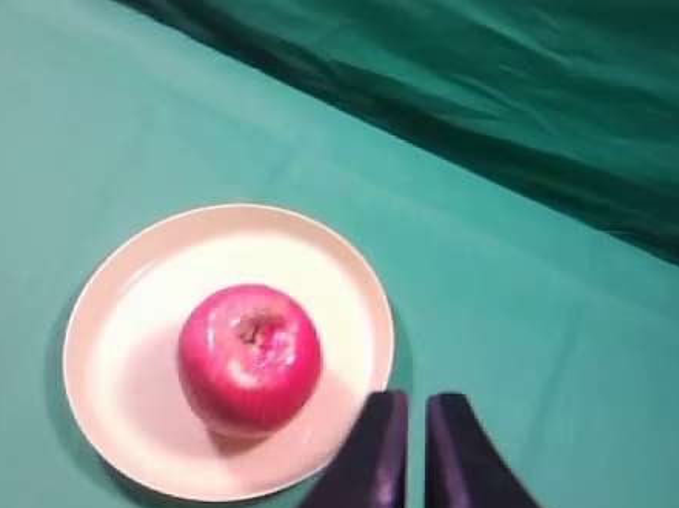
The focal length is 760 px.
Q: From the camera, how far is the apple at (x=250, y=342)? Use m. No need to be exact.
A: The apple at (x=250, y=342) sits about 0.39 meters away.
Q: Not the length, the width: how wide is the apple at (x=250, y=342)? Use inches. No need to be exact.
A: 3 inches or so.
